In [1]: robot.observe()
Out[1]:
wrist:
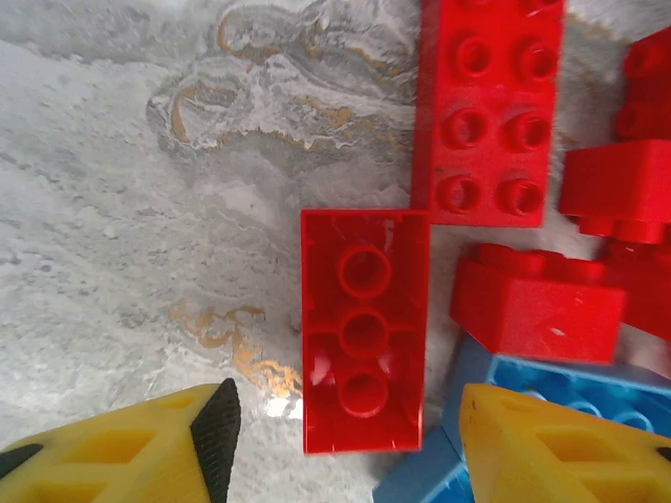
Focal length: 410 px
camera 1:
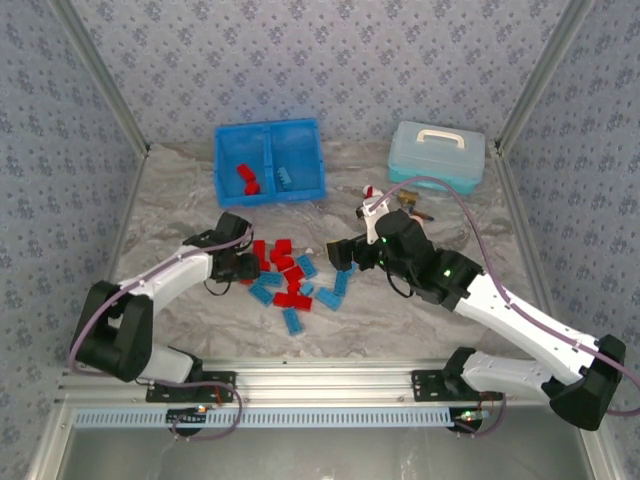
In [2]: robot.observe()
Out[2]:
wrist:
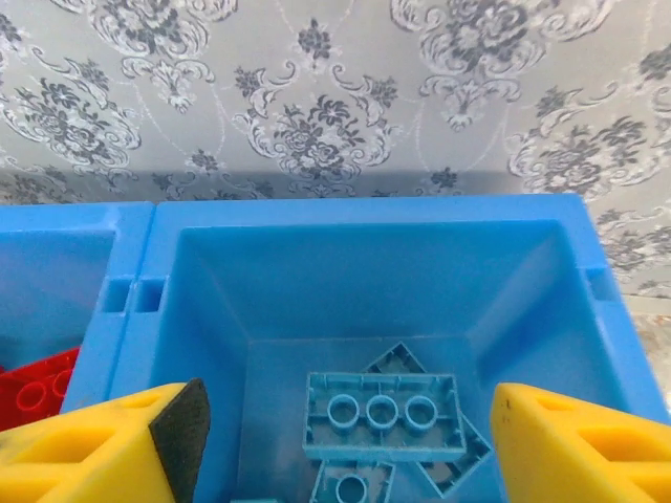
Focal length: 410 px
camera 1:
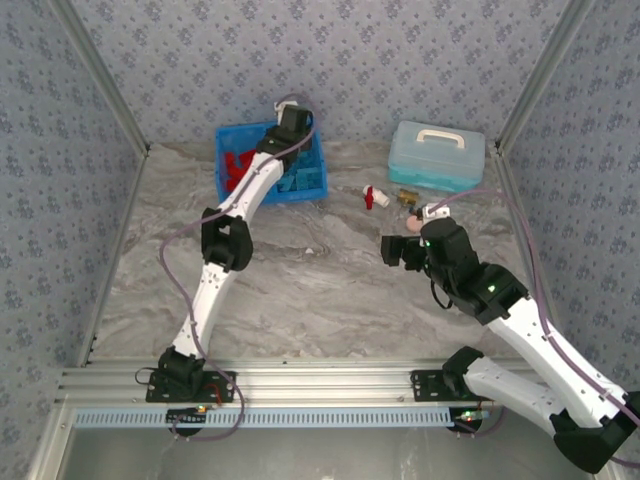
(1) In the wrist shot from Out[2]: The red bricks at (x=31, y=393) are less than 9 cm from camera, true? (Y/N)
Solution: N
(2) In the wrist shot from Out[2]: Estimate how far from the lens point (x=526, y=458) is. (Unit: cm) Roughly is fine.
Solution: 8 cm
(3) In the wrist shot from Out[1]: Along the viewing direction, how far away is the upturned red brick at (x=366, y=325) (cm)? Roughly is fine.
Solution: 11 cm
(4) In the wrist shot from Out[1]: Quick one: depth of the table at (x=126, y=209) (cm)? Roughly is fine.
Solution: 12 cm
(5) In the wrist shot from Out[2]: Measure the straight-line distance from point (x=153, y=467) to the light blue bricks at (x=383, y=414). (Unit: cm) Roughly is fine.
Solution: 12 cm
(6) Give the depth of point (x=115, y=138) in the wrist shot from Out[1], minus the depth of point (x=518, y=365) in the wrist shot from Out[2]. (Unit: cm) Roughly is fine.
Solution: -6 cm
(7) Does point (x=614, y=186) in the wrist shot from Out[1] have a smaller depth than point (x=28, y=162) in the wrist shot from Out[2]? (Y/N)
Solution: Y
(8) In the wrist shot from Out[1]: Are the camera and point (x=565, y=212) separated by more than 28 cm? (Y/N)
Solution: N
